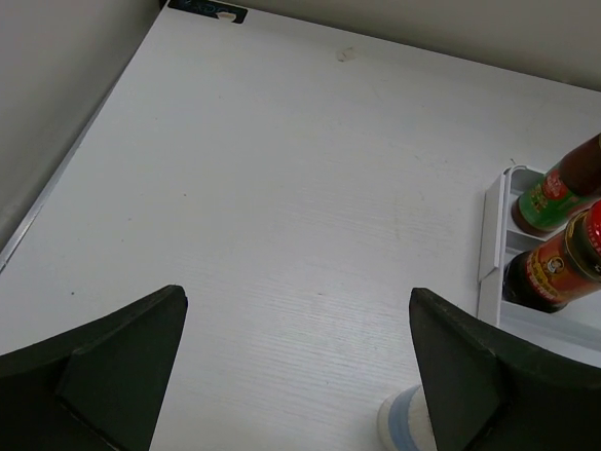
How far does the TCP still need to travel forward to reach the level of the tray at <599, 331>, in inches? ~4.1 in
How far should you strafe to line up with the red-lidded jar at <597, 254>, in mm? right by 221 mm
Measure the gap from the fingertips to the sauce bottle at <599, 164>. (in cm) ~33.8 cm
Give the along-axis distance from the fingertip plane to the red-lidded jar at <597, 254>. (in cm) ~10.8 cm
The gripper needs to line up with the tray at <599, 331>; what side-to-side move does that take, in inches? right by 11.2 in
